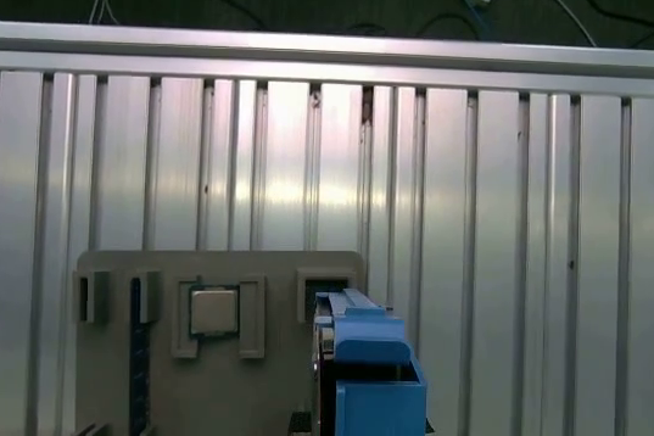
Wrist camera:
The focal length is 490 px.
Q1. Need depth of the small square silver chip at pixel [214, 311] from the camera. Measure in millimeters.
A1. approximately 340 mm

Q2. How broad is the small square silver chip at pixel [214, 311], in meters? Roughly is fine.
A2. approximately 0.03 m

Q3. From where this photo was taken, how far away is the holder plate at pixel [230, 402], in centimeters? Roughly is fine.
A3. approximately 35 cm

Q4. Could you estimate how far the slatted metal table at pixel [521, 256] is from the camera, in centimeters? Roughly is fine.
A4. approximately 37 cm

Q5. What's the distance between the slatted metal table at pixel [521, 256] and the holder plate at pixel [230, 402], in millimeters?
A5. approximately 243 mm

